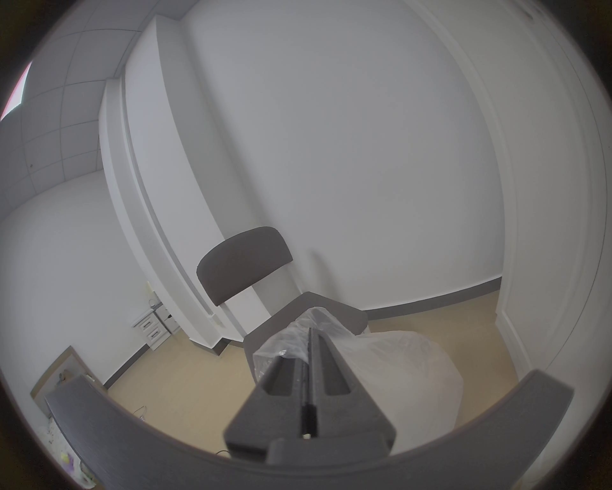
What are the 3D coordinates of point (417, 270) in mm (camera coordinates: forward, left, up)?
(722, -556, -120)

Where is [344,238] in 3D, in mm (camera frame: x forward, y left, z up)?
(793, -188, 37)

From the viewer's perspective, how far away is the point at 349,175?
0.67 meters

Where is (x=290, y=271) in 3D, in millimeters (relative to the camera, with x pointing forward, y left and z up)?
(758, 70, -120)

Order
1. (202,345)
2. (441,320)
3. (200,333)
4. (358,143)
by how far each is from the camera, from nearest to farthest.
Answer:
(358,143), (441,320), (200,333), (202,345)

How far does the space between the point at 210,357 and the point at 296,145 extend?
171.8cm

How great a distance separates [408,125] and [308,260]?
806mm

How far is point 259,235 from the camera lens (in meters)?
0.67

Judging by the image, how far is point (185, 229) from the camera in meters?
0.78

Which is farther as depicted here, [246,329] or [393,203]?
[246,329]

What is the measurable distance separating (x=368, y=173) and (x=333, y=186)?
0.545 ft

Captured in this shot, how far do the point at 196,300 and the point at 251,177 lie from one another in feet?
3.21

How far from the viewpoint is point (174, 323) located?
187.8 cm

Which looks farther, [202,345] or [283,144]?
[202,345]

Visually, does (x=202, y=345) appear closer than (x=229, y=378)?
No

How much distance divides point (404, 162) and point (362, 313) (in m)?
0.60

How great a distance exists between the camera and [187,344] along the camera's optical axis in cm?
147.7

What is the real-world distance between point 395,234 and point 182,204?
3.453 ft

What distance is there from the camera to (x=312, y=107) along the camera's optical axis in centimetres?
58.8

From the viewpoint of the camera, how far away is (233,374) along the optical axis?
0.91m

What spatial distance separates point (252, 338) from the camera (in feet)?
1.89

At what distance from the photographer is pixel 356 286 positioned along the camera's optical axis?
88.1 centimetres

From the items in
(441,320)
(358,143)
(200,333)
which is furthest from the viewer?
(200,333)
